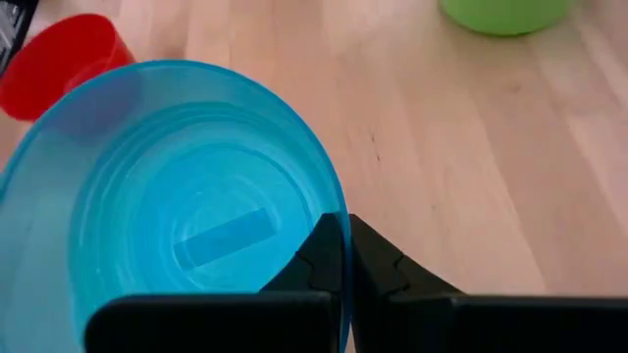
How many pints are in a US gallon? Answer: 8 pints
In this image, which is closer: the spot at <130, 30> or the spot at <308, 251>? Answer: spot at <308, 251>
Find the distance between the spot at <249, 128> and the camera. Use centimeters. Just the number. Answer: 13.3
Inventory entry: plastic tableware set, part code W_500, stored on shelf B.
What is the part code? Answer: W_500
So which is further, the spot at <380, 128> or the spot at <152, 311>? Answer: spot at <380, 128>
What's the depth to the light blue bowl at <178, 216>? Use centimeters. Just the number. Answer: 14.1
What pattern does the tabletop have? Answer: It has a light wood grain in long strips.
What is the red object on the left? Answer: A cup
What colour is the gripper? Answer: The gripper is black.
